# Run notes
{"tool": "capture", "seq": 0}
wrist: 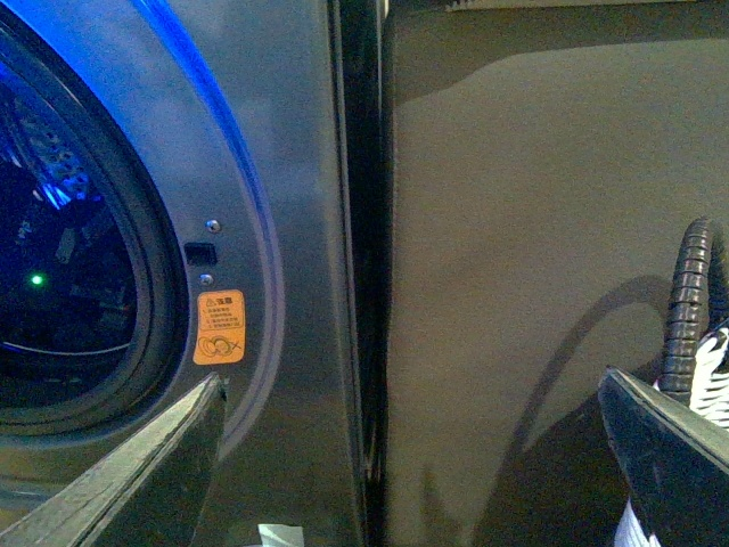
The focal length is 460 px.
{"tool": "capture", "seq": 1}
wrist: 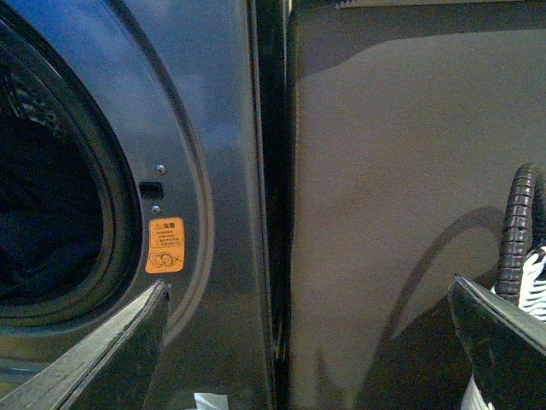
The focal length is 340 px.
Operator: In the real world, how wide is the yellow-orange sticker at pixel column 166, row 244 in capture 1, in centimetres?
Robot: 3.4 centimeters
